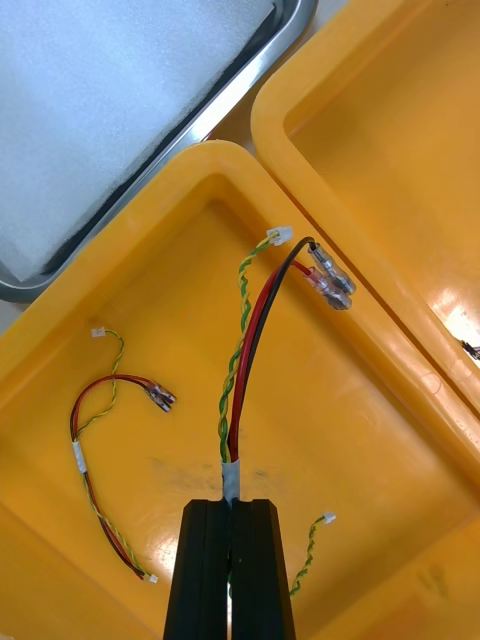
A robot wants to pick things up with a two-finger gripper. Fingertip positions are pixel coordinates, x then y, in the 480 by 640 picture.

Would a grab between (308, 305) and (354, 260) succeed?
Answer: Yes

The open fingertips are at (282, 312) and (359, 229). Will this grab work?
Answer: Yes

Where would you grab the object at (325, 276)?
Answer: [[287, 294], [358, 243]]

